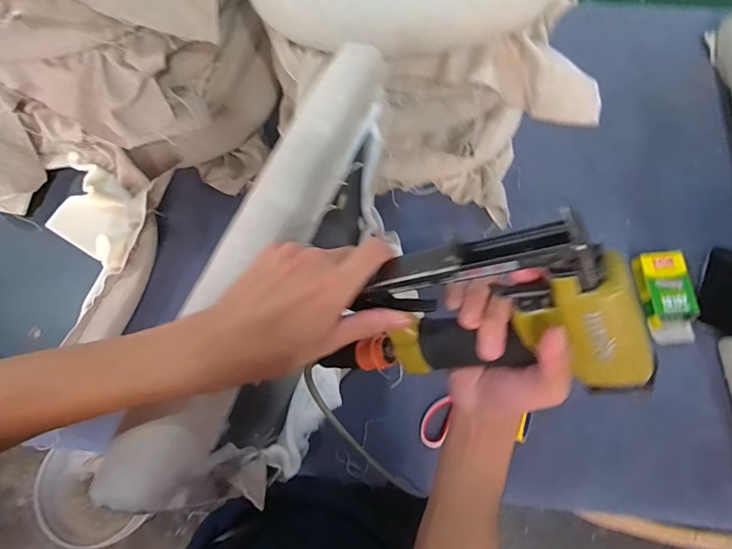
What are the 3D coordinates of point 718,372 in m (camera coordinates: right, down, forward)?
(0.601, 0.167, 0.702)

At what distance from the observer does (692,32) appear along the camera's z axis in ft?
3.07

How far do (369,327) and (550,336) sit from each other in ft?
0.39

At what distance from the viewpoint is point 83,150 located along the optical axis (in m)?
0.81

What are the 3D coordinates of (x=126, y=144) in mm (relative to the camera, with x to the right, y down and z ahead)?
(-408, -222, 753)

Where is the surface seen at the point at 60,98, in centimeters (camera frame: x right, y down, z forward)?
(-46.1, -26.6, 67.1)

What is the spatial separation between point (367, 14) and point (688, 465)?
2.733 feet

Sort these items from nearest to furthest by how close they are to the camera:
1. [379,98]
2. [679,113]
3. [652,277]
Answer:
1. [379,98]
2. [652,277]
3. [679,113]

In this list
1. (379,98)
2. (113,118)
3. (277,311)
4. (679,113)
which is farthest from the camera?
(679,113)

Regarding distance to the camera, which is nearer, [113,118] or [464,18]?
[464,18]

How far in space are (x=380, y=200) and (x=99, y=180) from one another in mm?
528

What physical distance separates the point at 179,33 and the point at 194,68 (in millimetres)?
180

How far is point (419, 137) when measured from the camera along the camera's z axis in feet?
2.32

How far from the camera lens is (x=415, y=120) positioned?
688mm

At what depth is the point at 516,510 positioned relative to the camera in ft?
4.27

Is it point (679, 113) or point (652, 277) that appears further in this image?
point (679, 113)

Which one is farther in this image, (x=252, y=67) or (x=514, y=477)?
(x=252, y=67)

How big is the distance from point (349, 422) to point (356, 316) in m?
0.49

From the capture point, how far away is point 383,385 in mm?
744

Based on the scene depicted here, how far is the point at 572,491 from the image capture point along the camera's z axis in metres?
0.73

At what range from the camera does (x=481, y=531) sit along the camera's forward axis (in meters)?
0.36

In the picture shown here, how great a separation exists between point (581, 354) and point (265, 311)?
0.20 metres

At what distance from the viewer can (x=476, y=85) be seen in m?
0.55
